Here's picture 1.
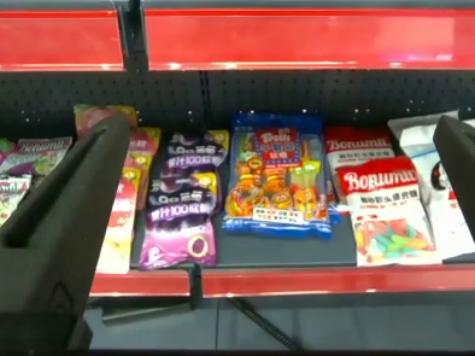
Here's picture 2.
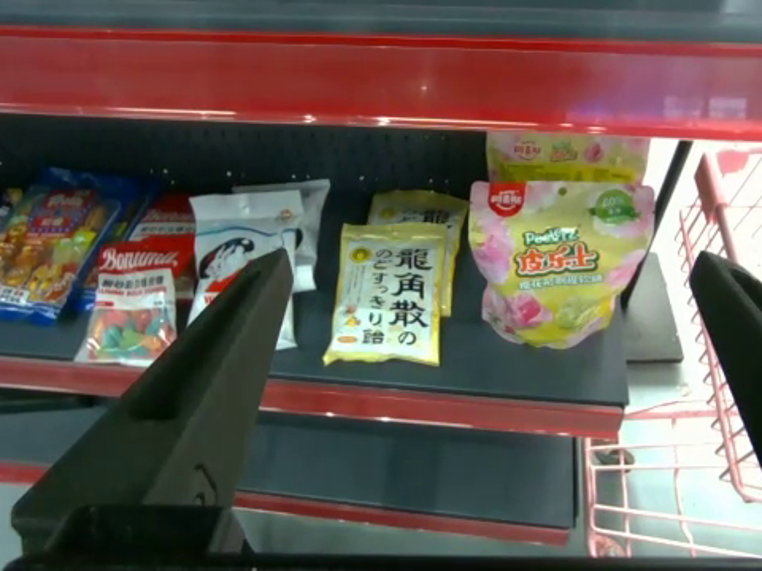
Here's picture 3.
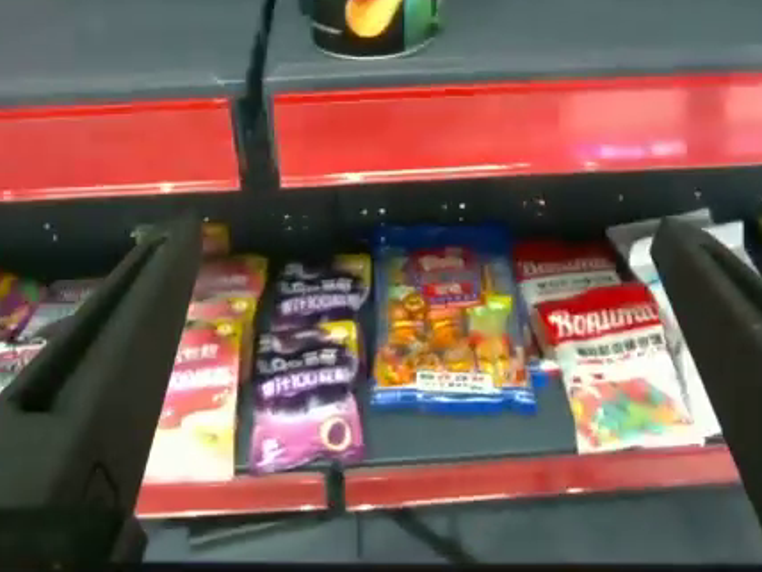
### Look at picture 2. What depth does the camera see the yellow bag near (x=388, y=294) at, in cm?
roughly 62 cm

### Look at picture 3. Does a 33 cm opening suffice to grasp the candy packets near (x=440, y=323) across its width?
yes

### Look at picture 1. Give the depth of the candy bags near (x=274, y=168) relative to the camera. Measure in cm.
roughly 63 cm

